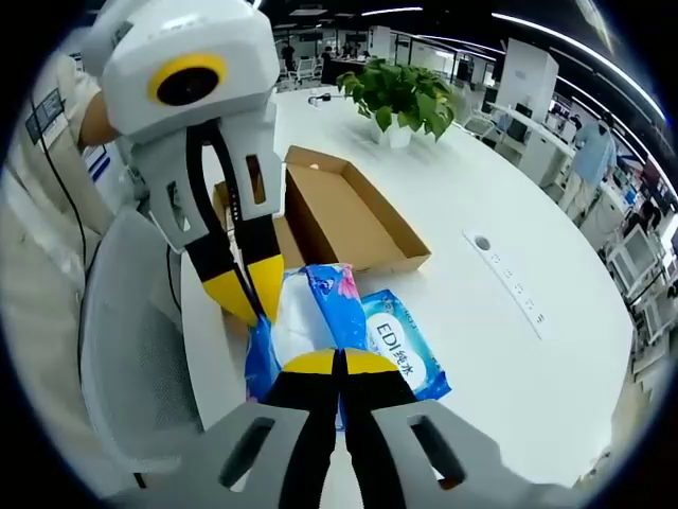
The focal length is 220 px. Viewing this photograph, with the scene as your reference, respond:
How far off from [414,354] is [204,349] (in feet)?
0.988

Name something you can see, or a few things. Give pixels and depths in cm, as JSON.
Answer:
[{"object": "white round bench", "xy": [510, 203], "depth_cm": 51.7}]

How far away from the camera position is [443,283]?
13.89 inches

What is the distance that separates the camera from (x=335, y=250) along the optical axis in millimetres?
282

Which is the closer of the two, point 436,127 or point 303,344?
point 303,344

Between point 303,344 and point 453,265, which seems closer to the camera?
point 303,344

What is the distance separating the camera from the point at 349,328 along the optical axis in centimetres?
14.1

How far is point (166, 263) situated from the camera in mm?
355

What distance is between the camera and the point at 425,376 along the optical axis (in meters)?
0.227

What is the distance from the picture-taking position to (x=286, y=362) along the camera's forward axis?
121mm

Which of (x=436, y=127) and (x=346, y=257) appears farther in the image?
(x=436, y=127)

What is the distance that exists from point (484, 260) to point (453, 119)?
503mm

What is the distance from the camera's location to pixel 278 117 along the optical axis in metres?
0.893

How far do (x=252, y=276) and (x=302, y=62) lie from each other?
590.9 centimetres

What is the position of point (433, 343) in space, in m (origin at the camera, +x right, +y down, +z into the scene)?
(0.138, 0.137, 0.289)

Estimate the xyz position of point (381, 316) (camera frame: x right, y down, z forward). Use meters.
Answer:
(0.054, 0.086, 0.279)

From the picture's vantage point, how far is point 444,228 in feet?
1.430

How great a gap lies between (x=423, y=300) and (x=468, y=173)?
502mm
